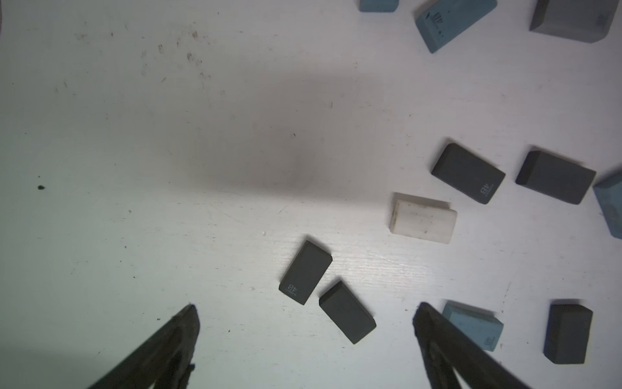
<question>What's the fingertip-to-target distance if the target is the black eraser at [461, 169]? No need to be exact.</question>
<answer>roughly 14 cm</answer>
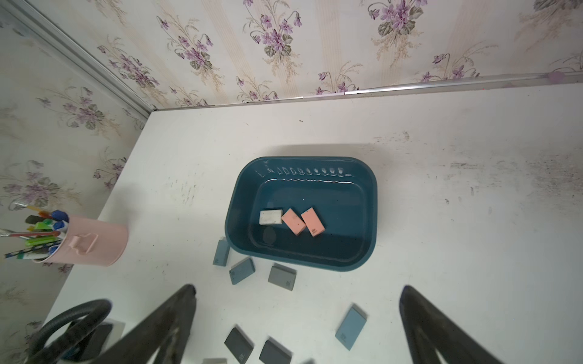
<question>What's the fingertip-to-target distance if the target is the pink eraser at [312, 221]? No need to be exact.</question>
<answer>roughly 27 cm</answer>
